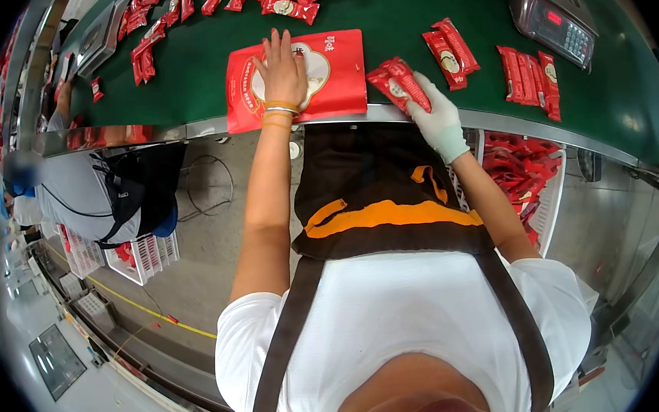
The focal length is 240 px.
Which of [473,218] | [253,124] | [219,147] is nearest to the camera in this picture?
[473,218]

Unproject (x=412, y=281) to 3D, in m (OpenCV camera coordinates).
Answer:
(0.076, 0.070, 0.201)

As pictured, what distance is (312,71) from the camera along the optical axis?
1.262 feet

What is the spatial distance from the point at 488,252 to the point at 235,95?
0.508 m

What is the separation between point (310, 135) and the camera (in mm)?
594

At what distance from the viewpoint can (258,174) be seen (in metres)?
0.372

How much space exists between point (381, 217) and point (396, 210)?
0.020 meters

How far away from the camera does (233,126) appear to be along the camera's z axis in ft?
1.485

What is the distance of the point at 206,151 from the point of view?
1155 millimetres

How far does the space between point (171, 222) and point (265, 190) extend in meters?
0.704

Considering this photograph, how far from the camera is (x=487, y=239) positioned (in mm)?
201

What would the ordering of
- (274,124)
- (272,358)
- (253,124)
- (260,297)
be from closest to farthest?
(272,358) → (260,297) → (274,124) → (253,124)

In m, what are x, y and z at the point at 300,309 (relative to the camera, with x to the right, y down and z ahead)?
(-0.029, 0.101, 0.213)

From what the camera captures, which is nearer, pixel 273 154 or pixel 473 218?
pixel 473 218

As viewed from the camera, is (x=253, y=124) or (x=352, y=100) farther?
(x=253, y=124)

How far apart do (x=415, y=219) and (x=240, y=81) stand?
0.427 meters

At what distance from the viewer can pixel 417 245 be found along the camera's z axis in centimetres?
21.5

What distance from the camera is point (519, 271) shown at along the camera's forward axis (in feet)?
0.624

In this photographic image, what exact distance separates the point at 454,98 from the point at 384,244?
0.362 metres

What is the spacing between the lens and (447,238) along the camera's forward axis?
21.5 centimetres

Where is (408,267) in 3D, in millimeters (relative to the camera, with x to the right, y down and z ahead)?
(75, 59, 210)

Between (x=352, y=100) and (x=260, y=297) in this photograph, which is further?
(x=352, y=100)

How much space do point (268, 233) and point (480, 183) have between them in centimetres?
34.9
